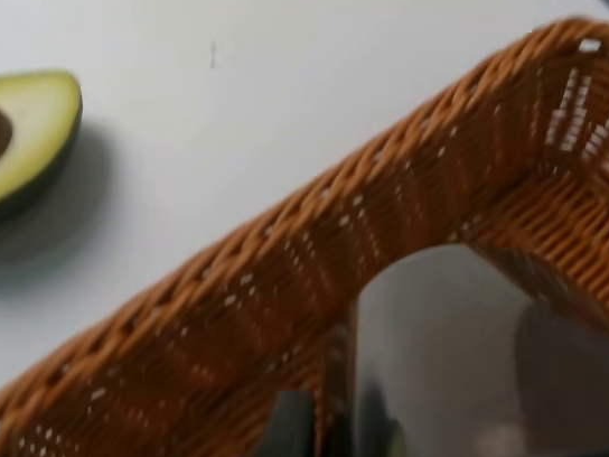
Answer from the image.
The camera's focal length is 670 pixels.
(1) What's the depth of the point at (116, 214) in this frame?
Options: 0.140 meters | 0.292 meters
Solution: 0.292 meters
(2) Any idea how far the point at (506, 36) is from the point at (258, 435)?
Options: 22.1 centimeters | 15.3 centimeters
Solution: 22.1 centimeters
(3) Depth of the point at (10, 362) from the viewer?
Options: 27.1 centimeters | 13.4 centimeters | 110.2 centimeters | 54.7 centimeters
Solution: 27.1 centimeters
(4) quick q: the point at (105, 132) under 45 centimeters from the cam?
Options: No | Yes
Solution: Yes
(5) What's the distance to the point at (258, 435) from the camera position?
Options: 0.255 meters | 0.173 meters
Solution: 0.255 meters
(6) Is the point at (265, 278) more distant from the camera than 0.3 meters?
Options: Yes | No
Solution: No
